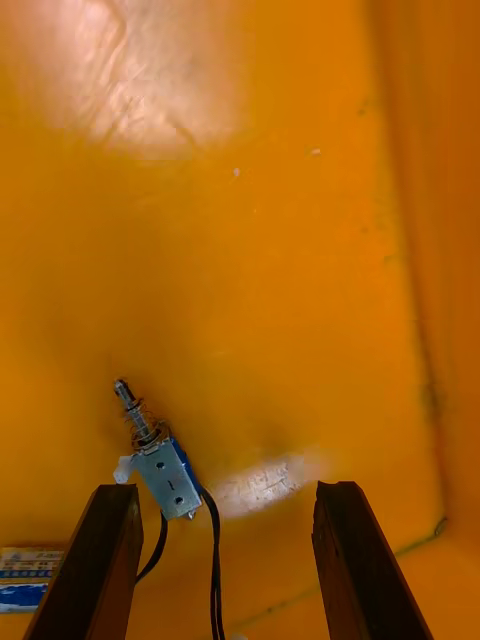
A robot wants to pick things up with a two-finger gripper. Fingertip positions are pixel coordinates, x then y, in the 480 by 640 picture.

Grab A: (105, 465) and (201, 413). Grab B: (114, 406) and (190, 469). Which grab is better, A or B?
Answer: A

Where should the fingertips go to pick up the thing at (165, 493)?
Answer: [[106, 465], [203, 417]]

